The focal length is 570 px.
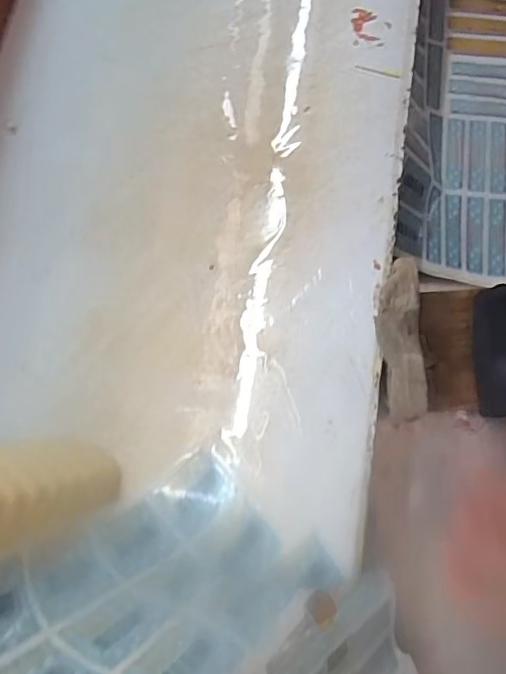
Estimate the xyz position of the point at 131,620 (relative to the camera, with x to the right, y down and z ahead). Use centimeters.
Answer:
(-6.4, 15.9, 37.4)

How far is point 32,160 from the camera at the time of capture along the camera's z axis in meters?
0.508

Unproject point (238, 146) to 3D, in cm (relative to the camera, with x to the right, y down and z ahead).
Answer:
(-0.9, -16.3, 47.5)

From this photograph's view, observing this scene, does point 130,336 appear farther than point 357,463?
Yes

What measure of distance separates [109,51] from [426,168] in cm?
31.4

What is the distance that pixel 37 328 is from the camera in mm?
485

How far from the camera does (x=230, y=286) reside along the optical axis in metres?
0.465

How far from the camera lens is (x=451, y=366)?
53.6cm

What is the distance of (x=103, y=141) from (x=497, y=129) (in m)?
0.400

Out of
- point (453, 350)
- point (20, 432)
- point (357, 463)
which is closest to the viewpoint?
point (357, 463)

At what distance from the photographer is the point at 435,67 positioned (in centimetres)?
58.7

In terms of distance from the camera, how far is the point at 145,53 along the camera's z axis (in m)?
0.500

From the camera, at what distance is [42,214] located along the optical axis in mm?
496

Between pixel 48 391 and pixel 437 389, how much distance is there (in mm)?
332

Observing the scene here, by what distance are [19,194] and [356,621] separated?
0.412m

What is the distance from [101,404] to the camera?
1.555 feet

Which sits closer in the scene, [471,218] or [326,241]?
[326,241]

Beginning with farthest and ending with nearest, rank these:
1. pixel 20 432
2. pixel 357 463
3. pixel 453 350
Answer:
pixel 453 350, pixel 20 432, pixel 357 463

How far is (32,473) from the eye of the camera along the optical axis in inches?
14.76

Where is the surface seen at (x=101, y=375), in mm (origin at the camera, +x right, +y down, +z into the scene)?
(-111, 24, 477)

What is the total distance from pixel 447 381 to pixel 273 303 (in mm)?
200

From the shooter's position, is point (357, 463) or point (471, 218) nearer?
point (357, 463)

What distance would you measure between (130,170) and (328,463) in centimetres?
29.0
